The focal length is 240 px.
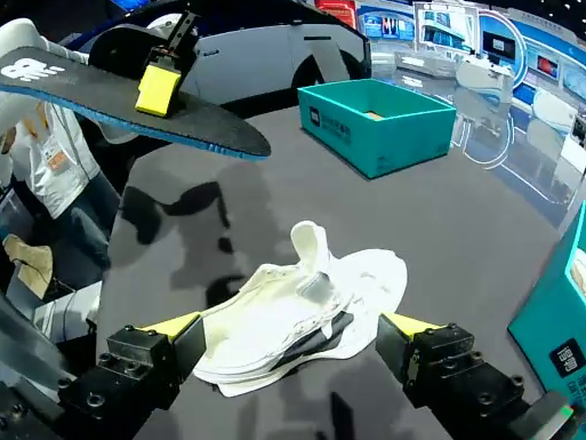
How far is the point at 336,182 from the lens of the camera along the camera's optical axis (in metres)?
0.52

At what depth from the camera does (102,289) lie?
0.36 metres

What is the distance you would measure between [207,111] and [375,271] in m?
0.24

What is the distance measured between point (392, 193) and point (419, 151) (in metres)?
0.16

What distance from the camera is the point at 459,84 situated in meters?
3.82

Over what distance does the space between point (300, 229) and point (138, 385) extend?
0.16m

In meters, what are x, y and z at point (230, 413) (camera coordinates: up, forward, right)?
(-0.227, 0.212, -0.074)

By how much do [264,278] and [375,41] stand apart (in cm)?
730.6

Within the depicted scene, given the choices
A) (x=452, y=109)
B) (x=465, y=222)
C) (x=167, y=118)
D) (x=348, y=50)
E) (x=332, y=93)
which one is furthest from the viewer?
(x=348, y=50)

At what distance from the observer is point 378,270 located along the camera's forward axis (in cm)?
26.6

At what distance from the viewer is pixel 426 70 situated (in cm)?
442.8

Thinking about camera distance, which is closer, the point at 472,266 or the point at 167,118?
the point at 167,118

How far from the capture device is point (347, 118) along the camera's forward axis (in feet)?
1.62

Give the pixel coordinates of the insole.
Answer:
[114, 102]

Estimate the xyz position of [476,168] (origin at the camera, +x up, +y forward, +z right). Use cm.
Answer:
(14.7, 51.5, 50.5)

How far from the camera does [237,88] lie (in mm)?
2249

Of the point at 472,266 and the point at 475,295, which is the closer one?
the point at 475,295

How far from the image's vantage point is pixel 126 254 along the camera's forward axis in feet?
1.39

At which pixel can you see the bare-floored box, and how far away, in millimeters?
(376, 127), 427 millimeters
